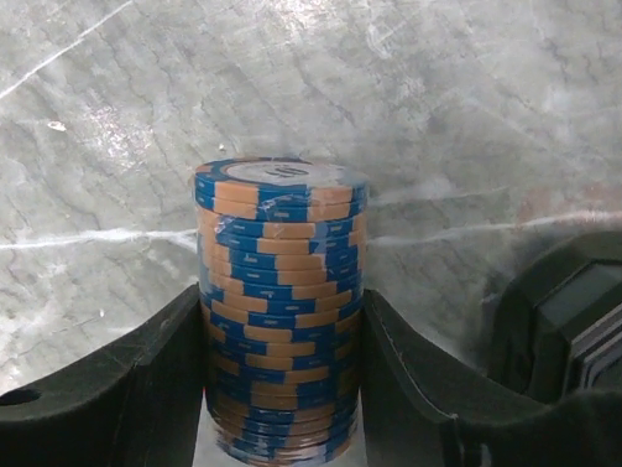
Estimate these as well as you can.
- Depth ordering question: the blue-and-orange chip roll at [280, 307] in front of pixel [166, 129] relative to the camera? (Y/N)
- Y
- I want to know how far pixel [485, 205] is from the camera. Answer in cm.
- approximately 14.6 centimetres
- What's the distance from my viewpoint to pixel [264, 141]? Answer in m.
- approximately 0.144 metres
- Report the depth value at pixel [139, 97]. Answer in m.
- approximately 0.141 metres
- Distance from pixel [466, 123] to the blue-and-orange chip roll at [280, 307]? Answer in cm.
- approximately 7.0 centimetres
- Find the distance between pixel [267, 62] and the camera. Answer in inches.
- approximately 5.4 inches
